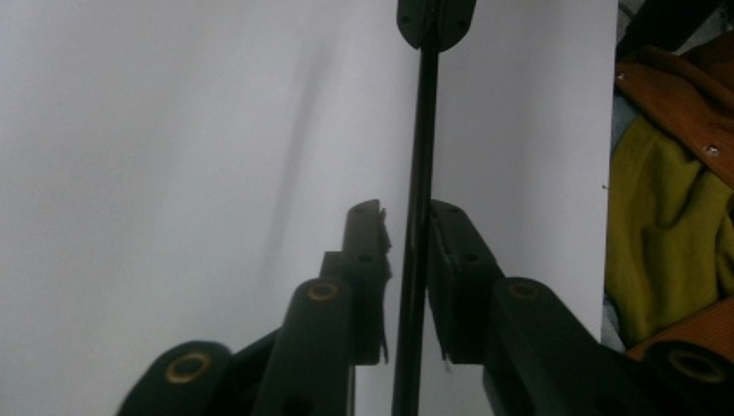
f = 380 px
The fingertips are 6cm off the tabletop.
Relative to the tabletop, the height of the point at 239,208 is 0cm.
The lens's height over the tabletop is 17cm.
